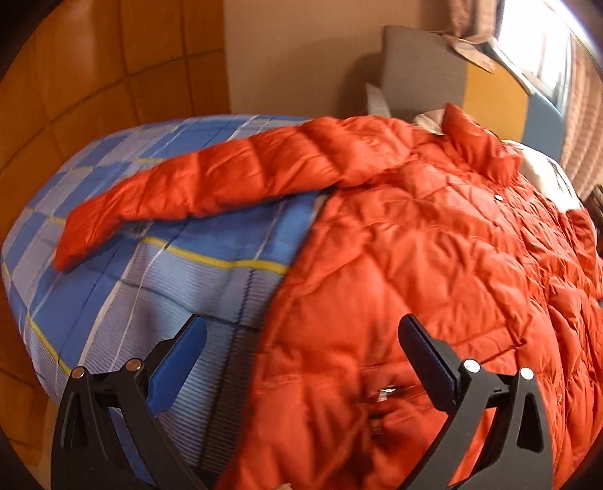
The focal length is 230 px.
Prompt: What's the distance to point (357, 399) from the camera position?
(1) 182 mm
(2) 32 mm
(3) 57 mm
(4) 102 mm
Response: (4)

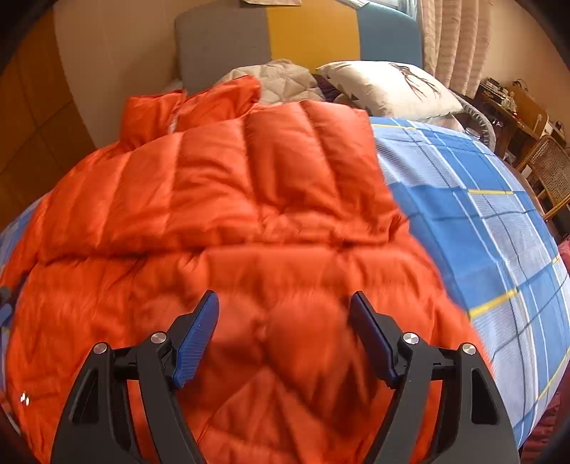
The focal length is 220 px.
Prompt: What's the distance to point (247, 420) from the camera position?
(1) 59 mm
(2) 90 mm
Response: (2)

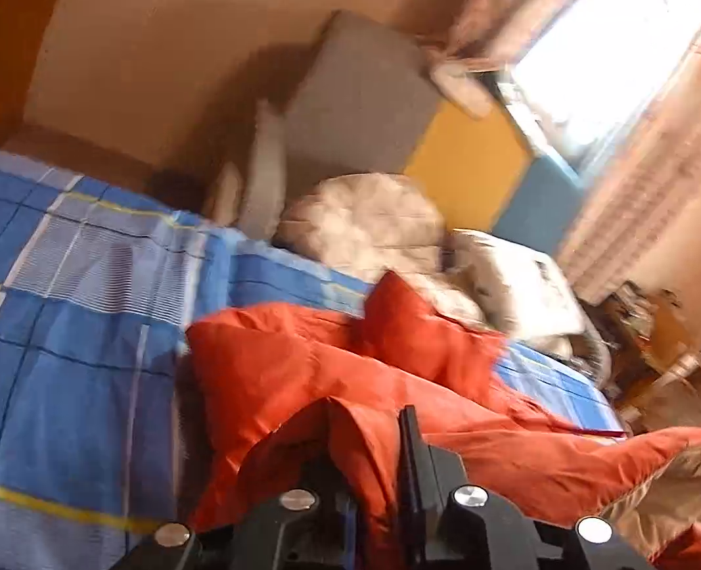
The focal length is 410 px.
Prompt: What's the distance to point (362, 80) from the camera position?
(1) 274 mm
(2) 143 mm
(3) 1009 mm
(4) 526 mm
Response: (3)

